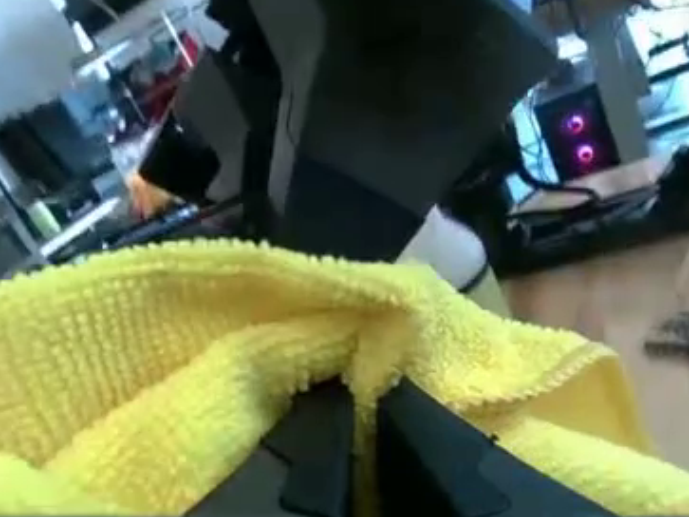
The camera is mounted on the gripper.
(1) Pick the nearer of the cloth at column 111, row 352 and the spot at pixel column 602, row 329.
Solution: the cloth at column 111, row 352
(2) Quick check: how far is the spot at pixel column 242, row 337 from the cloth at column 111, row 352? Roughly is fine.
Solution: roughly 2 centimetres
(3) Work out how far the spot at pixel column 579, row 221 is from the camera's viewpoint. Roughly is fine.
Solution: roughly 56 centimetres
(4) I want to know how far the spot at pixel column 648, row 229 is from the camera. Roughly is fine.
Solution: roughly 53 centimetres
